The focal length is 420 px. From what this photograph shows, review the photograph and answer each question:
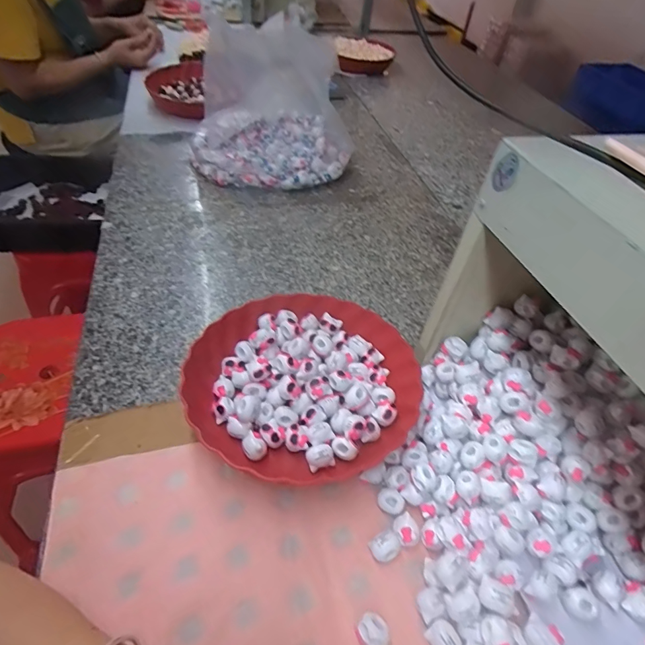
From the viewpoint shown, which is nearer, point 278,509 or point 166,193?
point 278,509

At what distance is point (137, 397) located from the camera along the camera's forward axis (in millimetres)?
453

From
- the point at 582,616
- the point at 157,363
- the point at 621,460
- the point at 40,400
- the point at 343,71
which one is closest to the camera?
the point at 582,616

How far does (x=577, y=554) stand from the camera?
1.124 feet

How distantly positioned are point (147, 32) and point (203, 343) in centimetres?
103.5

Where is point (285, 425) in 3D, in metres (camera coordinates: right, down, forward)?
(-0.037, 0.104, 0.425)

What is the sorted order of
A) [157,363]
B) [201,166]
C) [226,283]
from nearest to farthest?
[157,363] < [226,283] < [201,166]

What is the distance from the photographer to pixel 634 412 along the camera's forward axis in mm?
381

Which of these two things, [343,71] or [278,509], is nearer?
[278,509]

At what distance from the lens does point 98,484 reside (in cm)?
37.7

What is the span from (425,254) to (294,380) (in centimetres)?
36.5

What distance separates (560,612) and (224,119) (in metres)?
0.834

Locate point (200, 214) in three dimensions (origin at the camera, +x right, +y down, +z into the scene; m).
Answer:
(-0.203, -0.180, 0.700)

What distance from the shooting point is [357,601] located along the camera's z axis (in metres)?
0.342

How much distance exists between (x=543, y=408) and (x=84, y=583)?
1.346ft

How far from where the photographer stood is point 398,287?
2.051 feet

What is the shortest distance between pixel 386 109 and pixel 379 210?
1.589ft

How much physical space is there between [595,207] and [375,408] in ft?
0.884

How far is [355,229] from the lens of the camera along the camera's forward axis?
716 millimetres

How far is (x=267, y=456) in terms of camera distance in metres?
0.407

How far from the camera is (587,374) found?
1.301 feet

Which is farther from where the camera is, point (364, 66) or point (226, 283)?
point (364, 66)

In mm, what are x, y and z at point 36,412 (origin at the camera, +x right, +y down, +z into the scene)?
(-456, 144, 668)
